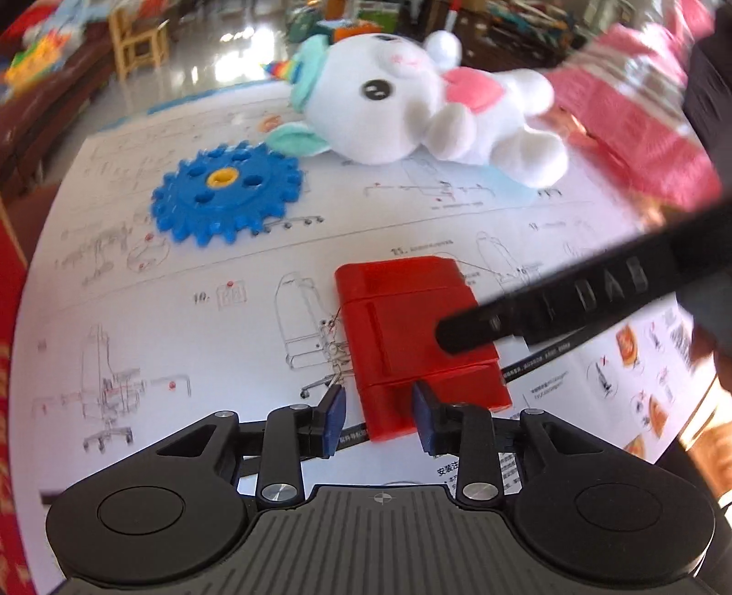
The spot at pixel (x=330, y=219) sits 228 mm from the camera.
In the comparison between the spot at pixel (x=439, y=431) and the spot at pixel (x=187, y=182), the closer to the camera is the spot at pixel (x=439, y=431).
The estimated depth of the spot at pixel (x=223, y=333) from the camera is 170 mm.
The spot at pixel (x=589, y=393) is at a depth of 184 mm.
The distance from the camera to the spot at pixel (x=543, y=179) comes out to 233 mm.
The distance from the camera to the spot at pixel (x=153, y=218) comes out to 206 mm.
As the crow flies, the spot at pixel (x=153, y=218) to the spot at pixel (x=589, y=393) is 325 mm.
